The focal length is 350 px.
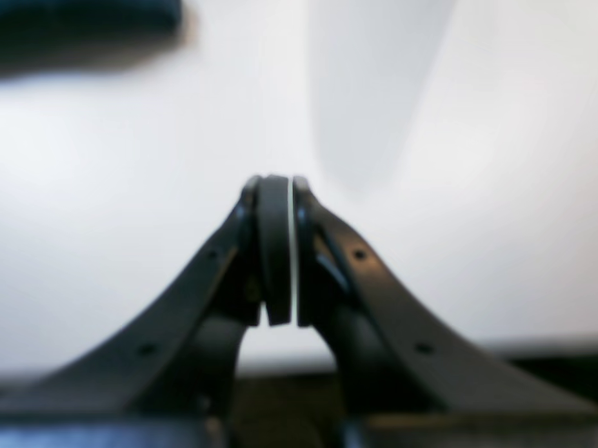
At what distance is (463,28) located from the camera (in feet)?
1.036

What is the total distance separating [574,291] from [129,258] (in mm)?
304

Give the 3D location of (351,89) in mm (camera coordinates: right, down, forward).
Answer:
(39, -100, 265)

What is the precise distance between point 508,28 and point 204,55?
11.02 inches

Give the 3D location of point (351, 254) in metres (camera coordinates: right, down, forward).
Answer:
(0.012, 0.007, 0.083)

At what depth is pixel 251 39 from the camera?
0.256 m

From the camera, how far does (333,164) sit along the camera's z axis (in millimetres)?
243

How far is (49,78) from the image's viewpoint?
209mm

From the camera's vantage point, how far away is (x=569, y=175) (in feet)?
0.971

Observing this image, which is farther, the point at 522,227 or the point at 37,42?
the point at 522,227

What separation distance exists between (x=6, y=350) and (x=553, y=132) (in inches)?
16.11

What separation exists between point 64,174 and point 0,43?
91 millimetres

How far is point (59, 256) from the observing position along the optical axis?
0.184m

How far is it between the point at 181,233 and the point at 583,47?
0.415m

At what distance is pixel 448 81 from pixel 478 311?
183mm

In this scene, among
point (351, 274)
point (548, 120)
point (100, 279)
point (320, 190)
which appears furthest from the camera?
point (548, 120)

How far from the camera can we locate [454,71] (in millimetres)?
298

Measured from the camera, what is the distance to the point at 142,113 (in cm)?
21.7

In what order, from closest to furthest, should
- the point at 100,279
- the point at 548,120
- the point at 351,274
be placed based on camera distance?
1. the point at 351,274
2. the point at 100,279
3. the point at 548,120

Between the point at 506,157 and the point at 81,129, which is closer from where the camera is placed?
the point at 81,129

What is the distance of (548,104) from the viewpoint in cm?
31.5

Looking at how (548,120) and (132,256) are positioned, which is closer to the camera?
(132,256)

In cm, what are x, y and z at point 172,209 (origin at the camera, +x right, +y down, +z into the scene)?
(-7.5, -0.9, 20.6)
